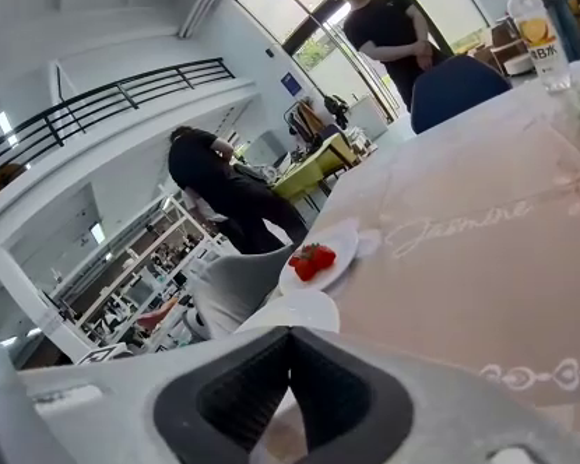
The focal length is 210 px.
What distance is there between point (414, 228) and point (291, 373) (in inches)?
8.71

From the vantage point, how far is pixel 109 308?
2.276 meters

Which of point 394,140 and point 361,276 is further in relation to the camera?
point 394,140

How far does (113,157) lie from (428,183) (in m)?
3.141

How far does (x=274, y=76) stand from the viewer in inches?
143.35

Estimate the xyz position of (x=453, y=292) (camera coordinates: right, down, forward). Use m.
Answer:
(0.137, 0.053, 0.150)

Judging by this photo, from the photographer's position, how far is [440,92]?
611mm

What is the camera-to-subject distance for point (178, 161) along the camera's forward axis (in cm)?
148.1

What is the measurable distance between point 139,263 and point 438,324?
2.935m

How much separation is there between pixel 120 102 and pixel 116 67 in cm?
83.0

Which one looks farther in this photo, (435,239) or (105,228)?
(105,228)

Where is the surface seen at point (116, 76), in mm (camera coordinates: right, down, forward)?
(-2841, -2479, 2323)

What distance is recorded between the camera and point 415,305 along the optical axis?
169 millimetres

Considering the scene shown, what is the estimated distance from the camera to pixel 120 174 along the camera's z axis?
2625 millimetres

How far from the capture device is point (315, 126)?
3.653 m

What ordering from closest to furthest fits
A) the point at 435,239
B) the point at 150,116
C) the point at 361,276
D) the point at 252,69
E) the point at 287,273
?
the point at 435,239, the point at 361,276, the point at 287,273, the point at 150,116, the point at 252,69

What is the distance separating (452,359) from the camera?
114 mm
